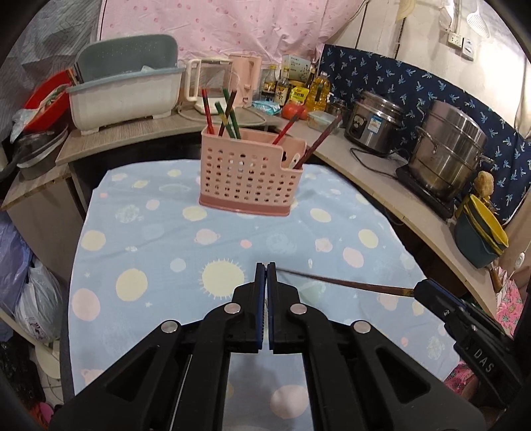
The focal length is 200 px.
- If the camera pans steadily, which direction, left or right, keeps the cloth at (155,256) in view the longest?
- left
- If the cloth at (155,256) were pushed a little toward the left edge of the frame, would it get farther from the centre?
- yes
